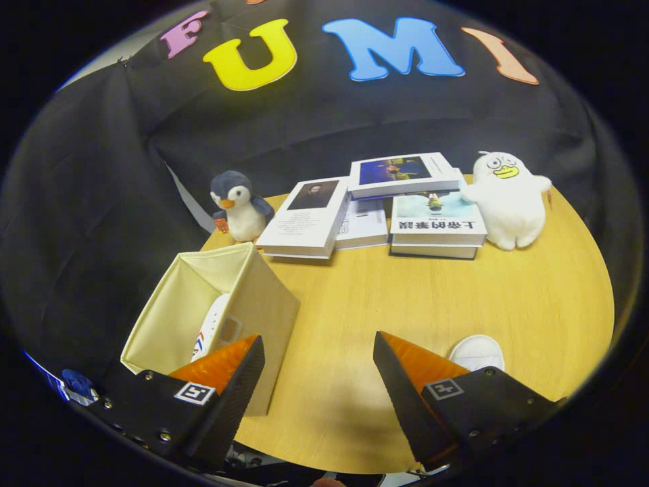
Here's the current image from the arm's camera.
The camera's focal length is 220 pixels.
From the viewpoint of this shot, is point [230, 353] under 15 cm away?
Answer:
Yes
How far into the scene is point [405, 337], counting from the camera?
Answer:
28.9 cm
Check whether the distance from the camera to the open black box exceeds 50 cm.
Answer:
The camera can't see the open black box from here.
Does this frame include the box?
Answer:
Yes
